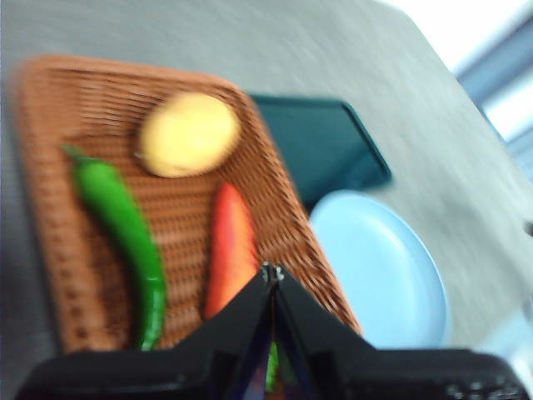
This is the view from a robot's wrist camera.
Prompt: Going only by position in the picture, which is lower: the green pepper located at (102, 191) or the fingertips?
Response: The fingertips.

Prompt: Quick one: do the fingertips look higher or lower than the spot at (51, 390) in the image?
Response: Higher.

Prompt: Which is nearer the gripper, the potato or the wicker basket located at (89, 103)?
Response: The potato.

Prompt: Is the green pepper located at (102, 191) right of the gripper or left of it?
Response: Left.

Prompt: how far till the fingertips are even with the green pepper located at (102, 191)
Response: Roughly 13.5 cm.

